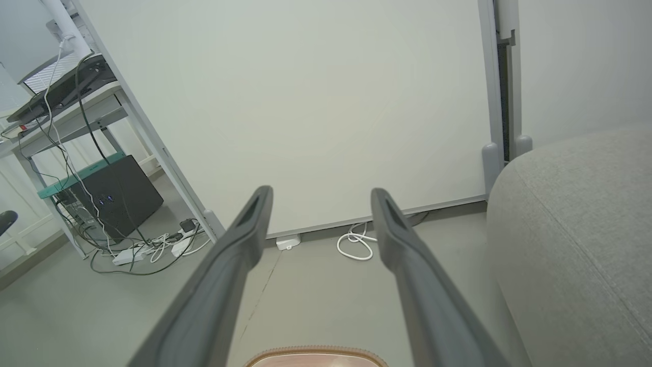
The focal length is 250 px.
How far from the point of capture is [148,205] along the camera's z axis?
200.0 cm

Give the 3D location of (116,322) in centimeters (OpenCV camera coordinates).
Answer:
(-81.2, 54.7, 94.6)

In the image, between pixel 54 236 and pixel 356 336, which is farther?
pixel 54 236

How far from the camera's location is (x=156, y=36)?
655 millimetres

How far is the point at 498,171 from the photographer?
683mm

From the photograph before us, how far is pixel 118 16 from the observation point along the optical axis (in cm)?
64.2

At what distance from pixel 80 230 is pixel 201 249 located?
41.32 inches

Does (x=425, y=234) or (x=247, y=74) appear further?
(x=425, y=234)

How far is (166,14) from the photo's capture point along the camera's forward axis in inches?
24.51

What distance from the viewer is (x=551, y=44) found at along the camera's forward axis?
0.517m

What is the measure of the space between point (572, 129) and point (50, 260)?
3.200m

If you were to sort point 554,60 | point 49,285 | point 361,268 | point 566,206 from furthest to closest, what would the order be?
1. point 49,285
2. point 361,268
3. point 554,60
4. point 566,206

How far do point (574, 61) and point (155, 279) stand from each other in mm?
1613

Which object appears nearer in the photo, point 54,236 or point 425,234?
point 425,234

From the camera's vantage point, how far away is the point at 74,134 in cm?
113.6

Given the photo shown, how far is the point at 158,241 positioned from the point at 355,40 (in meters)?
1.419

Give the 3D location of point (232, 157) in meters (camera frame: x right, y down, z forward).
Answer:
(-0.296, -0.084, 0.810)

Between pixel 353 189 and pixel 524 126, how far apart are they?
1.586 feet

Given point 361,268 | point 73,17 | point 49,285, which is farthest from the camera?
point 49,285

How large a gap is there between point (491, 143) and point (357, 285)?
533mm

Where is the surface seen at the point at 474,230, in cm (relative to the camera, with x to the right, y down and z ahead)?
(45.2, 14.1, 73.5)

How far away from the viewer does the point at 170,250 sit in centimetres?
131.1

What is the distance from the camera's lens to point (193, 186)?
90.4 centimetres
